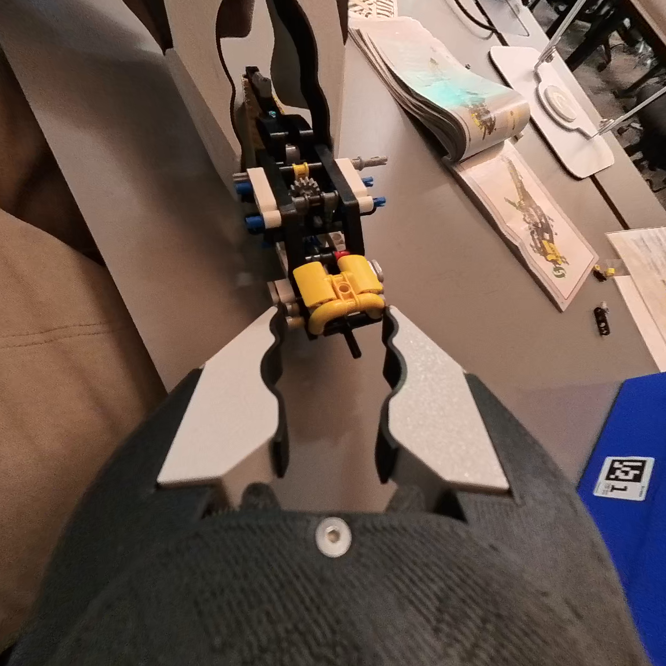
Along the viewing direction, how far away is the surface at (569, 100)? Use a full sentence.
The surface at (569, 100) appears at a camera distance of 439 mm.
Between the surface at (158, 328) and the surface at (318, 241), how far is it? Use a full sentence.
A string stretched from the surface at (318, 241) to the surface at (158, 328) would measure 98 mm.
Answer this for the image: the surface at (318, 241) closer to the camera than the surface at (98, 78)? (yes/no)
Yes
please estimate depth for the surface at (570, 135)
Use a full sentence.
The surface at (570, 135) has a depth from the camera of 425 mm.
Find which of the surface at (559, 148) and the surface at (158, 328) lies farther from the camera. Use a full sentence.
Depth comparison of the surface at (559, 148) and the surface at (158, 328): the farther is the surface at (559, 148).
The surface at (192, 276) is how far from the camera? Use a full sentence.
By my estimate, the surface at (192, 276) is 175 mm from the camera.
